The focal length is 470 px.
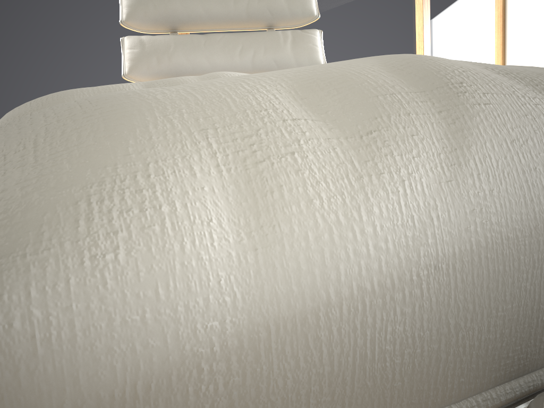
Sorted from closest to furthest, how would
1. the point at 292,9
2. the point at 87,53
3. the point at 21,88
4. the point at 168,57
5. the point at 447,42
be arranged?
1. the point at 168,57
2. the point at 292,9
3. the point at 21,88
4. the point at 87,53
5. the point at 447,42

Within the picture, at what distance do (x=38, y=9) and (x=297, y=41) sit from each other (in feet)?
4.49

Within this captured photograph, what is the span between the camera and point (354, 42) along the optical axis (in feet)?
9.99

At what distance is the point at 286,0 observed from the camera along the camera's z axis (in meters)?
1.34

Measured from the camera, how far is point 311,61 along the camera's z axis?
4.33 feet

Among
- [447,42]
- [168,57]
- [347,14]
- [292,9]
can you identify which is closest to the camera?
[168,57]

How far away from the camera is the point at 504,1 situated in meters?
3.86

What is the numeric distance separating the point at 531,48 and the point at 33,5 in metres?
3.70

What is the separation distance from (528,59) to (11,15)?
3.76 m

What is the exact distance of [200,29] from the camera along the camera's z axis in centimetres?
136

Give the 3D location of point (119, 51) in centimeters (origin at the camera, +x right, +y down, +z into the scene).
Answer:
(-73, -66, 225)

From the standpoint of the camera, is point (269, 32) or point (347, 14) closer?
point (269, 32)

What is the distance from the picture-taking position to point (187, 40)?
1.27 m

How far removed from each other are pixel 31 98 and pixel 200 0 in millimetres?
1151

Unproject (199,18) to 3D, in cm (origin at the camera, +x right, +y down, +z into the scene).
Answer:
(-20, -48, 132)

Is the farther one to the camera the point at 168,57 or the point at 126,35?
the point at 126,35

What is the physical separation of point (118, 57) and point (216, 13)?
3.61 ft

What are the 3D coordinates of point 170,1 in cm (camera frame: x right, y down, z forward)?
(-28, -51, 129)

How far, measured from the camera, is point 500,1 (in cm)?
386

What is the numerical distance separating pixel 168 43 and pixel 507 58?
353 centimetres

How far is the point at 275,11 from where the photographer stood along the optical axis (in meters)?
1.34

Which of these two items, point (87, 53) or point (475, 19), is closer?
point (87, 53)

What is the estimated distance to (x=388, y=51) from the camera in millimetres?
3216
